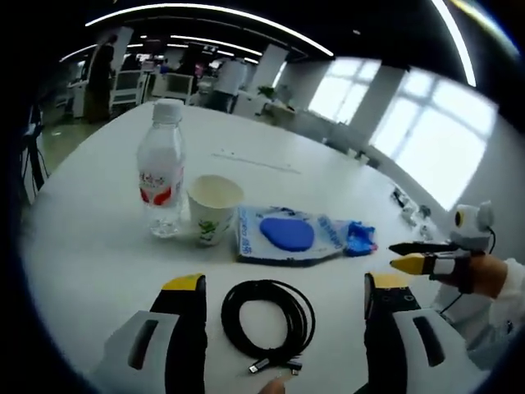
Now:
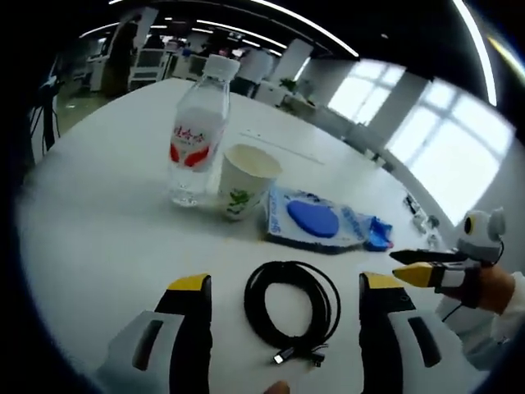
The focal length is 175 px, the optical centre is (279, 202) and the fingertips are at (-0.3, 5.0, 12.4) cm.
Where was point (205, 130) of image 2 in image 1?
[165, 173]
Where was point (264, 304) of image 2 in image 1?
[239, 322]
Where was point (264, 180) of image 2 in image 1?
[225, 209]
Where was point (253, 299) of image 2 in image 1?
[229, 317]
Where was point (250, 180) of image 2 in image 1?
[213, 212]
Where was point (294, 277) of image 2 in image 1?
[270, 293]
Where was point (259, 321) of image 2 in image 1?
[235, 336]
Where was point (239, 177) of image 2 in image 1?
[202, 210]
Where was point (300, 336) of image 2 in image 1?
[276, 348]
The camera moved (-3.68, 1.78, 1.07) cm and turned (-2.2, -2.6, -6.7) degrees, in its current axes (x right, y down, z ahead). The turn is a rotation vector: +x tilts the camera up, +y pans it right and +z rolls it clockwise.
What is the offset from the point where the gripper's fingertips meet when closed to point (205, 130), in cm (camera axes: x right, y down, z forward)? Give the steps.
Same point in image 1: (165, 173)
Lens distortion: too large to triangulate
Depth ≈ 13.9 cm
Right of the camera ≈ -6.8 cm
Down from the camera ≈ -6.5 cm
Offset = (right, down, depth) - fingertips = (-6.8, -6.5, 13.9) - (-0.3, 5.0, 12.4) = (-6.5, -11.5, 1.5) cm
Would the fingertips close on that exact spot? no
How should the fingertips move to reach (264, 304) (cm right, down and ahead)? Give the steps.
Same point in image 1: (239, 322)
Lens distortion: too large to triangulate
Depth ≈ 15.2 cm
Right of the camera ≈ -1.5 cm
Down from the camera ≈ 10.3 cm
Offset = (right, down, depth) - fingertips = (-1.5, 10.3, 15.2) - (-0.3, 5.0, 12.4) = (-1.2, 5.3, 2.8) cm
Would the fingertips close on that exact spot? no
